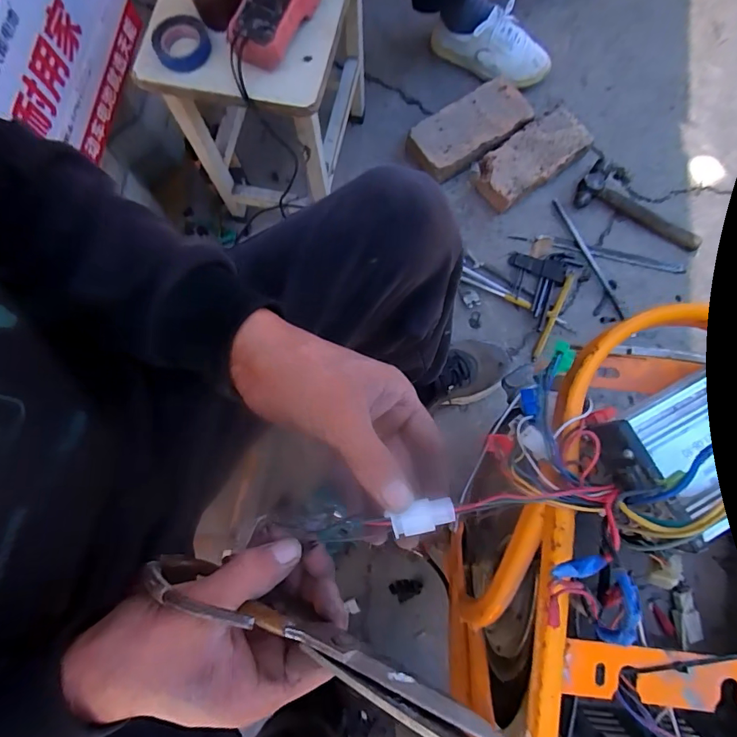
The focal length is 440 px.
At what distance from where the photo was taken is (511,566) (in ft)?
1.006

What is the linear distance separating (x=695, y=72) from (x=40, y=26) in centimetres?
120.9

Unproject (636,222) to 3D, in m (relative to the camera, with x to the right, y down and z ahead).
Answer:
(0.534, -0.292, 0.885)

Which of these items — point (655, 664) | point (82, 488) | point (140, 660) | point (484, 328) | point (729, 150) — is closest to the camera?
point (140, 660)

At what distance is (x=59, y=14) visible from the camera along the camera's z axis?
1.840ft

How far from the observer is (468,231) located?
868 millimetres

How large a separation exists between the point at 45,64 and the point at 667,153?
1.085 meters

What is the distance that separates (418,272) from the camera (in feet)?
1.173

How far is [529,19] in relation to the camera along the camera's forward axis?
98.2 centimetres

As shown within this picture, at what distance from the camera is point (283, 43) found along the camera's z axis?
530 millimetres

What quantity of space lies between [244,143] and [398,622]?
3.099ft

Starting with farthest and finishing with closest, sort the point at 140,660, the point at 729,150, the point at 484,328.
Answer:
the point at 729,150 → the point at 484,328 → the point at 140,660

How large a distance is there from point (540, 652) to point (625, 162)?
0.982m

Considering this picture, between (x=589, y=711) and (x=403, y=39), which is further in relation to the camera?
(x=403, y=39)

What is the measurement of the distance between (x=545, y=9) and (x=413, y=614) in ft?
4.141

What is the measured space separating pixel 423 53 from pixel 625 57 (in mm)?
440

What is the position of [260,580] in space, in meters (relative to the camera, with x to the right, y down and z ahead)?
(-0.057, 0.112, 0.234)

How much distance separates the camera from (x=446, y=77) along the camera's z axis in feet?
3.189

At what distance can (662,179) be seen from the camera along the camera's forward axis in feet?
2.960

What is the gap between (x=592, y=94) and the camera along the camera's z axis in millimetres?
959

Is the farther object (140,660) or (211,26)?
(211,26)

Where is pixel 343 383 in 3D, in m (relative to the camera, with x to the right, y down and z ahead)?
(-0.014, 0.008, 0.249)

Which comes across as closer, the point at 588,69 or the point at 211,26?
the point at 211,26
